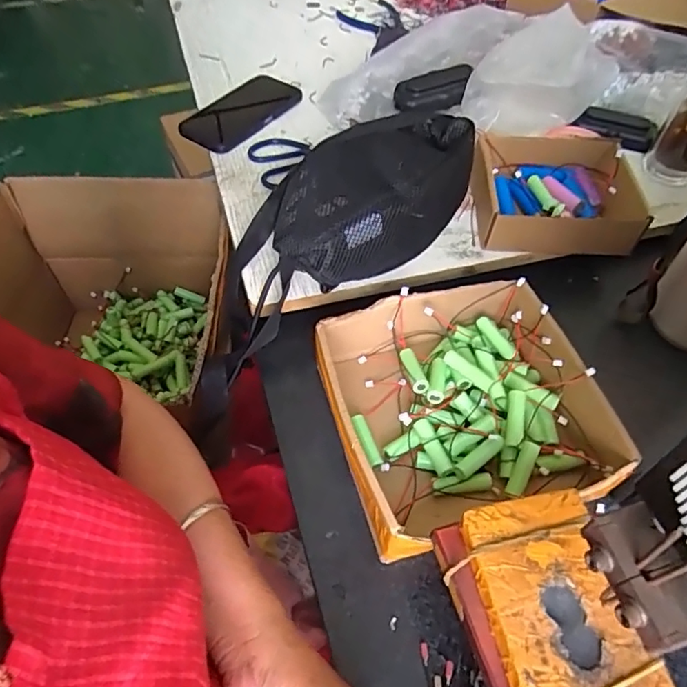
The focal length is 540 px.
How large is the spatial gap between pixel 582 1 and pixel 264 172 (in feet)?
1.899

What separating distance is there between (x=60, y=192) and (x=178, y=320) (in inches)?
9.09

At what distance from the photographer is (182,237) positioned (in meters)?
0.782

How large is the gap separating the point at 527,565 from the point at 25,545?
0.264 meters

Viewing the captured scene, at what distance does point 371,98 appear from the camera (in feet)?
2.252

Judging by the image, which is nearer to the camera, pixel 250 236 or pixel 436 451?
pixel 436 451

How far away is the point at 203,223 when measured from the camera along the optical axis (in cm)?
75.6

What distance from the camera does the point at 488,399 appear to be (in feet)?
1.559

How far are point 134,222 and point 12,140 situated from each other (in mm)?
1856

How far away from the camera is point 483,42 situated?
737 mm

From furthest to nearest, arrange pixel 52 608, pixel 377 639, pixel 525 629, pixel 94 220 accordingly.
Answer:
pixel 94 220
pixel 377 639
pixel 525 629
pixel 52 608

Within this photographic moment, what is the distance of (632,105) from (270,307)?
0.548 metres

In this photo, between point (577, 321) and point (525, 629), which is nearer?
point (525, 629)

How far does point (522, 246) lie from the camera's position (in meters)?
0.572

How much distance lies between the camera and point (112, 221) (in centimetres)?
75.8

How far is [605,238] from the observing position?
1.801 feet

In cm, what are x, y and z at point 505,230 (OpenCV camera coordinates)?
(16.6, -11.6, 55.1)

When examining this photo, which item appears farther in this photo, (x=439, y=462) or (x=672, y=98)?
(x=672, y=98)

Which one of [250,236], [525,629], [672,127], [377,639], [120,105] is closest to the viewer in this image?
[525,629]

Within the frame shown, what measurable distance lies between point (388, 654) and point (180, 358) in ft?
1.669

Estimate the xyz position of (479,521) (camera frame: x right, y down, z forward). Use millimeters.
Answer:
(85, 111, 335)

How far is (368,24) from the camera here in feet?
2.962

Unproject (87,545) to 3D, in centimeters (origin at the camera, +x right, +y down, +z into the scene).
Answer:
(-11.3, 8.9, 23.6)
